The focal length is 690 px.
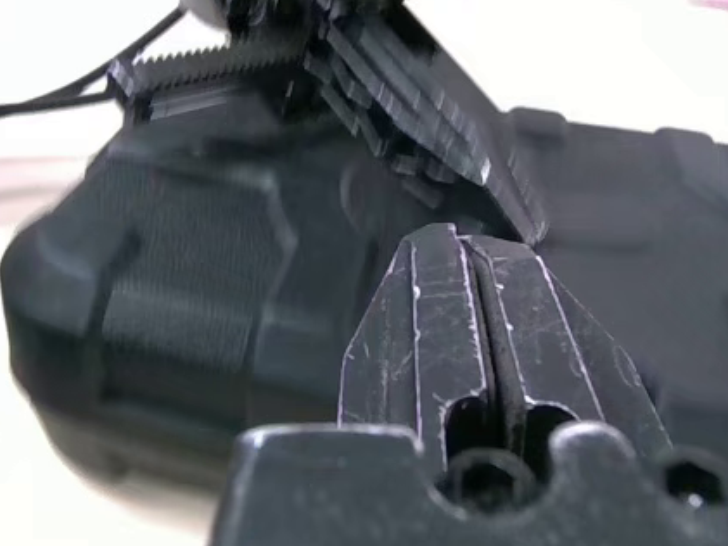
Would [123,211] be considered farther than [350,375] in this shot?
Yes

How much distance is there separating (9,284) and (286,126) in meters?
0.079

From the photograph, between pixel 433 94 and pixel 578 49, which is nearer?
pixel 433 94

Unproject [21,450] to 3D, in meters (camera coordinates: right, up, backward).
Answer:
(-0.083, -0.043, -0.174)

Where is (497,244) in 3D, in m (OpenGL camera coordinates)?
(0.018, 0.004, -0.089)

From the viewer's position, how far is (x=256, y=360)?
134 millimetres

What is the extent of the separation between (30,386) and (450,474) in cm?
12.3

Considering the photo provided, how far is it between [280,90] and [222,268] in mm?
57

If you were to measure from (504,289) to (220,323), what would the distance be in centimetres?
7.5

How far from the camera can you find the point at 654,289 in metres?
0.155

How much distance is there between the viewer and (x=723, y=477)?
1.96 inches

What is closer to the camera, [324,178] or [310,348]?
[310,348]

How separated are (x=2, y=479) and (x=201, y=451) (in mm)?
55

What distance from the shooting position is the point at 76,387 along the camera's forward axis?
14.6cm

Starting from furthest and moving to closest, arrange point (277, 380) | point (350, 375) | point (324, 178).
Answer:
point (324, 178)
point (277, 380)
point (350, 375)

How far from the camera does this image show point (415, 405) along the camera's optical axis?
6.3cm

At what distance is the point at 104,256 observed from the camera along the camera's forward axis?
0.147 metres

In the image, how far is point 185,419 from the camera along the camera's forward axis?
0.144 metres

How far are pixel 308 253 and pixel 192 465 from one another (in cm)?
5.2

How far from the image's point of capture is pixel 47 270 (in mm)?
144

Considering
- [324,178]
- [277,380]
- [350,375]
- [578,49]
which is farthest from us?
[578,49]

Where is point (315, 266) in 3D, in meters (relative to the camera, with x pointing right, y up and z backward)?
(-0.010, 0.002, -0.149)

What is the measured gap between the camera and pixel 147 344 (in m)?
0.137
